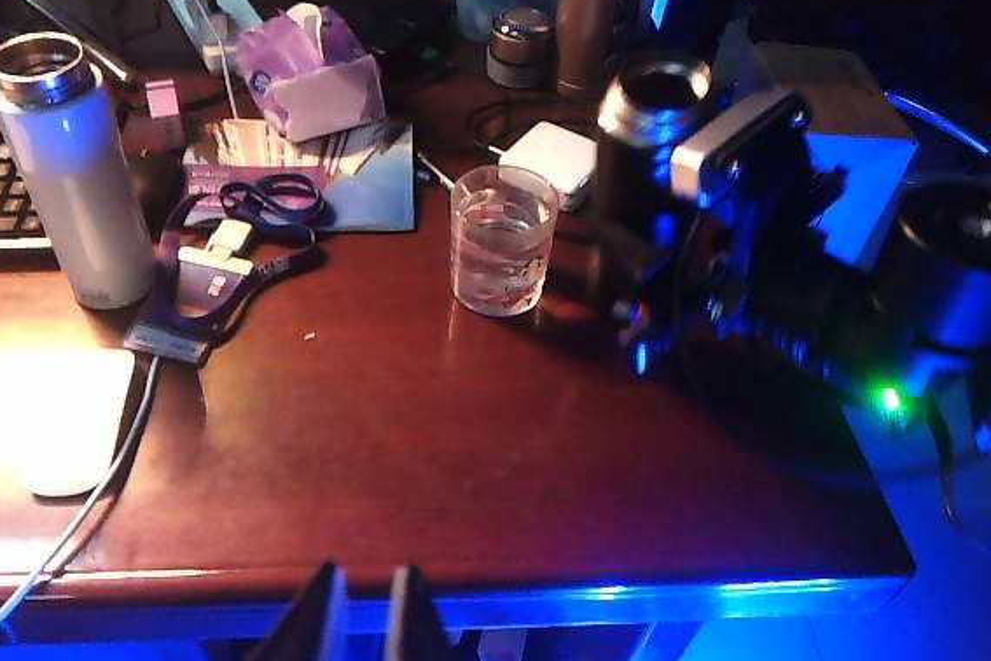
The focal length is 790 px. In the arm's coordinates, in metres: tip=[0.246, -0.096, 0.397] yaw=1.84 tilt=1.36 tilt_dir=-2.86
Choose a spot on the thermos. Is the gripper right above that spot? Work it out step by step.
Thermos: pixel (642, 179)
Where the gripper would land: below the image
Offset right in the image ≈ 0.107 m
Offset up in the image ≈ 0.304 m
Image right, in the arm's axes = (cos(yaw), sin(yaw)) = (cos(1.84), sin(1.84)) = (-0.266, 0.964)
Image up, in the arm's axes = (-sin(yaw), cos(yaw)) = (-0.964, -0.266)
Move = offset right × image right + offset up × image up = 0.107 × (-0.266, 0.964) + 0.304 × (-0.964, -0.266) = (-0.322, 0.022) m
New position = tip + move = (0.246, -0.096) + (-0.322, 0.022) = (-0.076, -0.074) m
Length of the move = √((-0.322)² + 0.022²) = 0.323 m
Lined up (within 0.02 m)? 0.323 ≥ 0.02, so no
